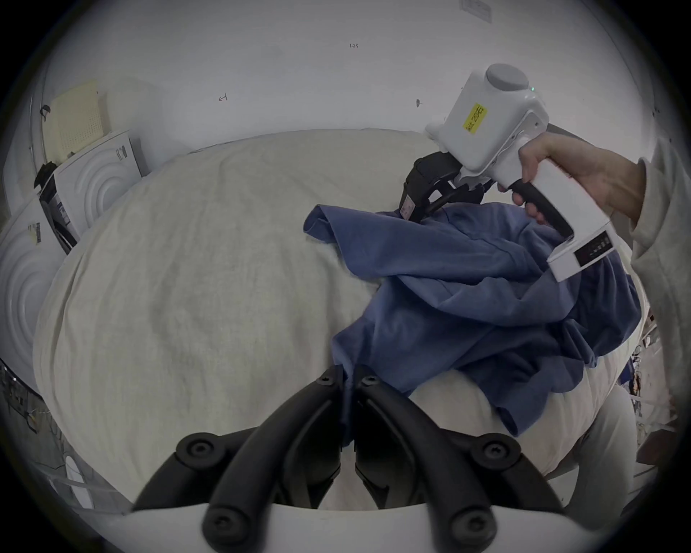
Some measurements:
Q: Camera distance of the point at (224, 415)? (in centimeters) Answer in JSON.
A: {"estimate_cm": 10.1}
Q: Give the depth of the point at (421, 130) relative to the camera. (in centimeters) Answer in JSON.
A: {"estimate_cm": 87.1}
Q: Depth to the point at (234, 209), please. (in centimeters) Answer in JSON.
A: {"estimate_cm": 26.2}
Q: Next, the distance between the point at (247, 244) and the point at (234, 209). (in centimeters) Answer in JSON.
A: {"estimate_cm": 9.8}
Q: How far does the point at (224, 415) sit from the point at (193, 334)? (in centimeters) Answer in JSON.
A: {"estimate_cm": 7.5}
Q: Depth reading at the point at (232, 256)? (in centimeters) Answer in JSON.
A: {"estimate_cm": 19.7}
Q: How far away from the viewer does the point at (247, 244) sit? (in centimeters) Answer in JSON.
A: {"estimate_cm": 21.0}
